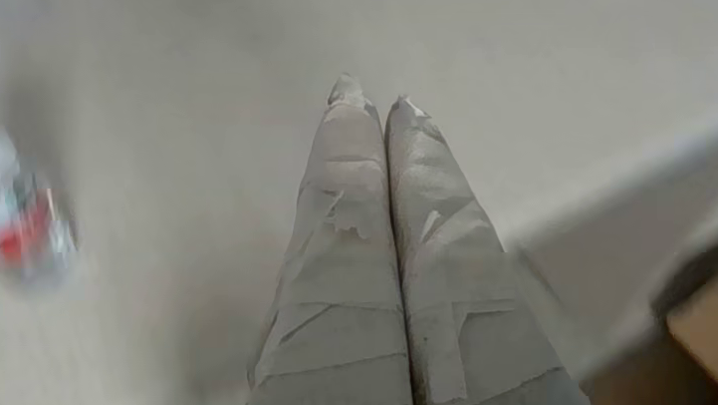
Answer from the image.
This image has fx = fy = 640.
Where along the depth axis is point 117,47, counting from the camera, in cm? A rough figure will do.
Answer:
approximately 64cm
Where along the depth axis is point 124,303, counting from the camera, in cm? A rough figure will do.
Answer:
approximately 49cm
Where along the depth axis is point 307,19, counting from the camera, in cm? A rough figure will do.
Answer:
approximately 66cm
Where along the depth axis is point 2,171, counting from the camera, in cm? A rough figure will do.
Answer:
approximately 40cm
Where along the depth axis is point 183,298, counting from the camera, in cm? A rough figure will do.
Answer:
approximately 49cm
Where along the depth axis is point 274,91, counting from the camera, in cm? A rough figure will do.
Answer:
approximately 61cm
